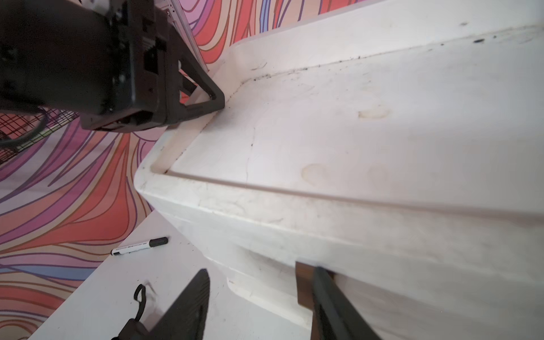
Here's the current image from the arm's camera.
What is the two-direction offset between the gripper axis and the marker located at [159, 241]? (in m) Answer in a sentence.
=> The gripper should go 0.230m left and 0.233m down.
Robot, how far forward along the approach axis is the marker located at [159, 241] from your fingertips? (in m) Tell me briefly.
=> Something like 0.247m.
